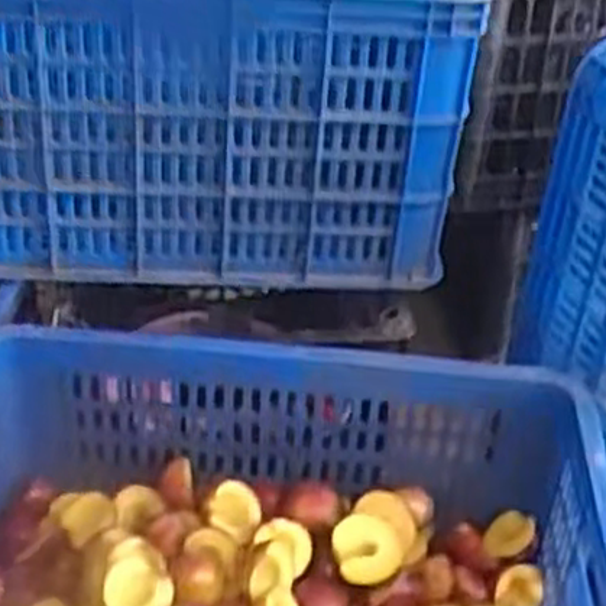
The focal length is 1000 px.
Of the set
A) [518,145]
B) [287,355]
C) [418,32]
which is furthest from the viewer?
[518,145]

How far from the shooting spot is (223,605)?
2.756 feet

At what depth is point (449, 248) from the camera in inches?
48.58

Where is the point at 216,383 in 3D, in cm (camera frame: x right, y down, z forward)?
(-8.0, 7.5, 93.0)

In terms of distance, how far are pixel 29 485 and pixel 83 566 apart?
5.37 inches

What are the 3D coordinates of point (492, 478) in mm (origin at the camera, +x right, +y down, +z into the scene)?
(176, 163, 952)

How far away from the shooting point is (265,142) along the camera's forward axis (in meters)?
0.882

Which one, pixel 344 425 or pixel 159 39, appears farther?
pixel 344 425

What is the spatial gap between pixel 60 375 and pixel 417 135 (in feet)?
1.282

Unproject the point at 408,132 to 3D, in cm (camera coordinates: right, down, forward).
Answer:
(9.3, -15.0, 88.3)

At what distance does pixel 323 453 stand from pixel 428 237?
23.5 centimetres

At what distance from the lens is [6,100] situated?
822 millimetres

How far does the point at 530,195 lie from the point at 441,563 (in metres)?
0.435

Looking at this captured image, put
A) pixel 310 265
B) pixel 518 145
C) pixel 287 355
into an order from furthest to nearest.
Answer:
pixel 518 145 → pixel 310 265 → pixel 287 355

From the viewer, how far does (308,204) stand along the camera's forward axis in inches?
36.44

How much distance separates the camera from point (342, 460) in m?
0.970

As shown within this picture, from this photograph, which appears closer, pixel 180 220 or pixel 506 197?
pixel 180 220

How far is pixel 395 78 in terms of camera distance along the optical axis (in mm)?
854

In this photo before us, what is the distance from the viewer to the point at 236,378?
3.011 feet

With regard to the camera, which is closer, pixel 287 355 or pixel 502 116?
pixel 287 355

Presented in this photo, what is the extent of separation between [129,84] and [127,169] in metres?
0.088

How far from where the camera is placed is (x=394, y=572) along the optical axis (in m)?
0.858

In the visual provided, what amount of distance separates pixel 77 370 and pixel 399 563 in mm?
332
